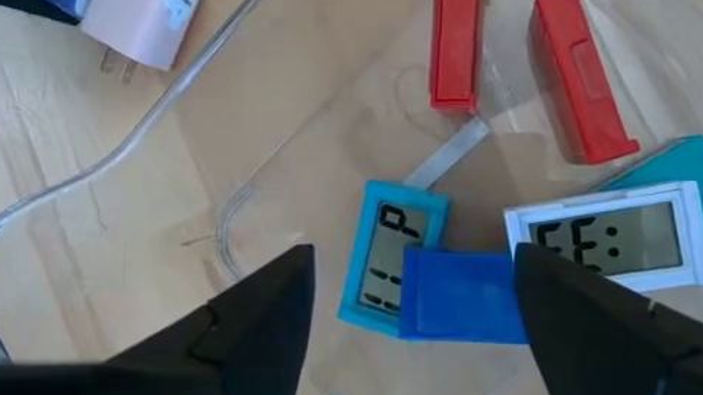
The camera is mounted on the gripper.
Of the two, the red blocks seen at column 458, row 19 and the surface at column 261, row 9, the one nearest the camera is the red blocks seen at column 458, row 19.
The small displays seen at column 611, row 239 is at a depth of 154 millimetres.
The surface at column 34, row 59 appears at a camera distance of 271 millimetres.
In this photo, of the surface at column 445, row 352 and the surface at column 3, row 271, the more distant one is the surface at column 3, row 271.
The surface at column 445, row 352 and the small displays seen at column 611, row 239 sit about 91 millimetres from each other.
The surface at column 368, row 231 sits 200 millimetres from the camera.
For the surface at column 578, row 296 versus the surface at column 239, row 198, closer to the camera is the surface at column 578, row 296.
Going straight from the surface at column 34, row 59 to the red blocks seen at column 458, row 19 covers 242 millimetres.
